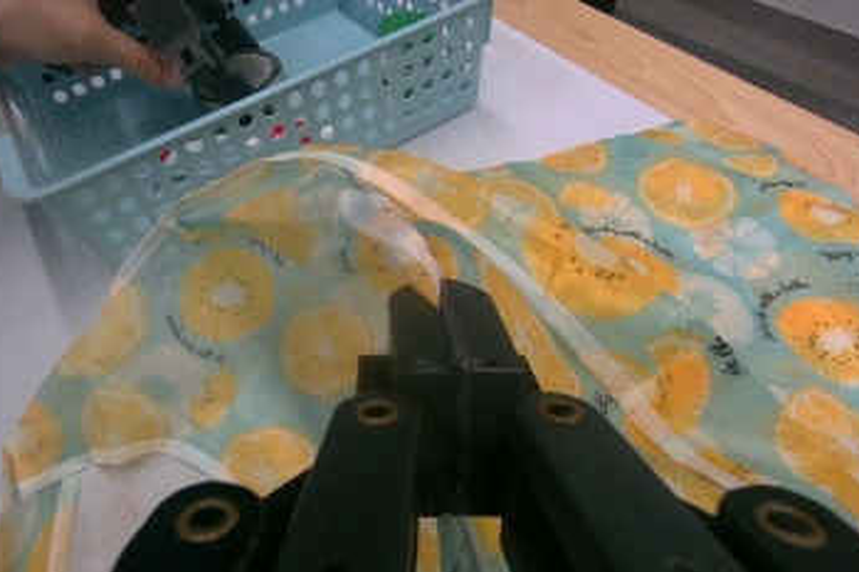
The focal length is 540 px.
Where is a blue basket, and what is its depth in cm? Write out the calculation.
Location: (393, 80)
Edge pixels: (2, 183), (482, 46)
Span in the image = √((482 − 2)² + (183 − 46)²) = 499 px
True span ≈ 27.8 cm
Distance = focal length × true span ÷ span in the image = 540 × 27.8 ÷ 499 = 30.1 cm
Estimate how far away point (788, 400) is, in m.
0.234
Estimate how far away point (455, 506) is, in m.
0.081
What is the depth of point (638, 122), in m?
0.359
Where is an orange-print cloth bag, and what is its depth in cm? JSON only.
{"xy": [694, 277], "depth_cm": 27.7}
